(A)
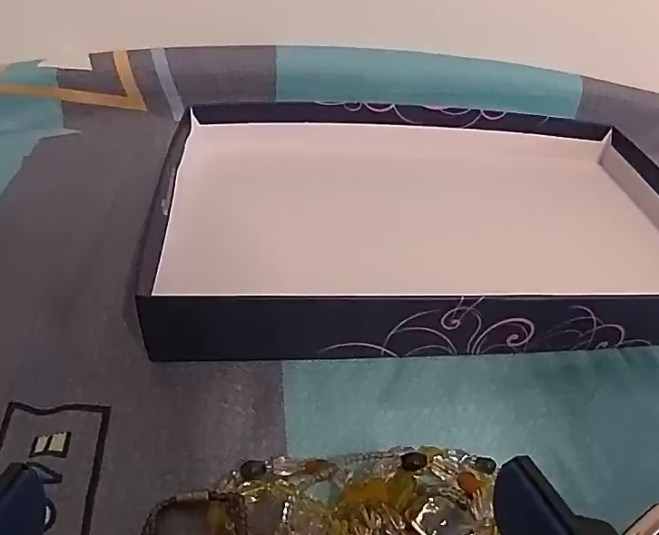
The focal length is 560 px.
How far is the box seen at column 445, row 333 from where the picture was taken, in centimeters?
21

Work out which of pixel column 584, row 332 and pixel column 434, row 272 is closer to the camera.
pixel column 584, row 332

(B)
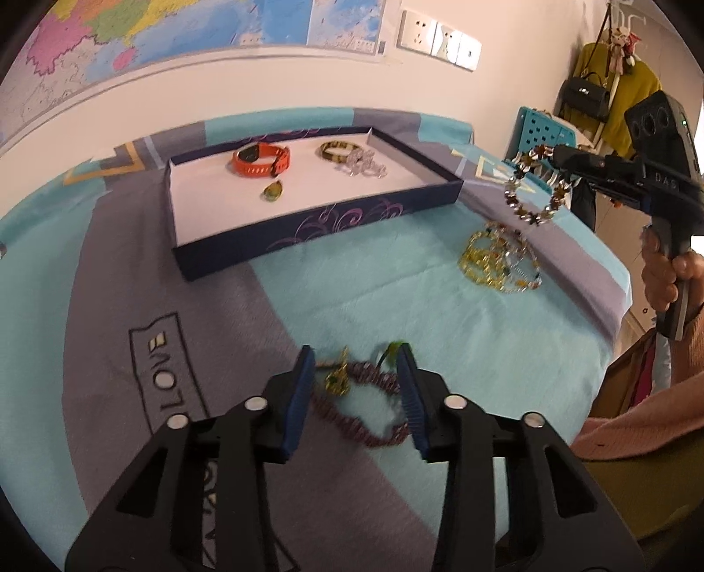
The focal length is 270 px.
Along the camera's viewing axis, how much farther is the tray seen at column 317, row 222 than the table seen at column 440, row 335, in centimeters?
3

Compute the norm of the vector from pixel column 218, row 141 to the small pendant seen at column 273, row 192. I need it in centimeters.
19

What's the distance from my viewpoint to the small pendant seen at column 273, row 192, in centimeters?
24

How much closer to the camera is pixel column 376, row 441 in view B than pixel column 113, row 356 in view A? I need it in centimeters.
8

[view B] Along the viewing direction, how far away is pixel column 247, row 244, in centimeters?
18

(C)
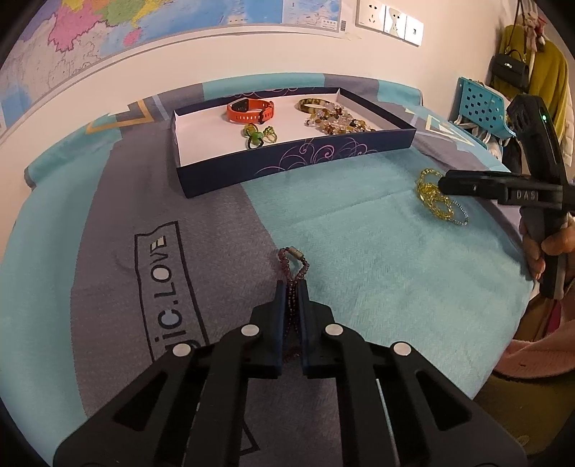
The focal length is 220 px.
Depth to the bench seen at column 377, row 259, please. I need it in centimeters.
15

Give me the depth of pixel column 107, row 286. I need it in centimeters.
11

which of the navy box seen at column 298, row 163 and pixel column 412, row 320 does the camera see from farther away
navy box seen at column 298, row 163

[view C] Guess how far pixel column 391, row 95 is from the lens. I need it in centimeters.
47

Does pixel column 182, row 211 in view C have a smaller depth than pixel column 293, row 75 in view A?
yes

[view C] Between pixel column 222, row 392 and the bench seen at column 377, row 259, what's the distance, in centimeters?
13

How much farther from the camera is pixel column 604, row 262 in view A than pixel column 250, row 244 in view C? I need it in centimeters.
13

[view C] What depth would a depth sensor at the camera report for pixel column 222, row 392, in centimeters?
5

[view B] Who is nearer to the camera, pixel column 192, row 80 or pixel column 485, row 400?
pixel column 485, row 400

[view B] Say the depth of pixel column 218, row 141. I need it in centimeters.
32

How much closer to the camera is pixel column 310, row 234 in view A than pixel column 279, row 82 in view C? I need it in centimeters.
9

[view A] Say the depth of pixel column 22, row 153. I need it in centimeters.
34

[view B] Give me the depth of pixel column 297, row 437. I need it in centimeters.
7

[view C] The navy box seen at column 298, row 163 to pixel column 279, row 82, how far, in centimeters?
28

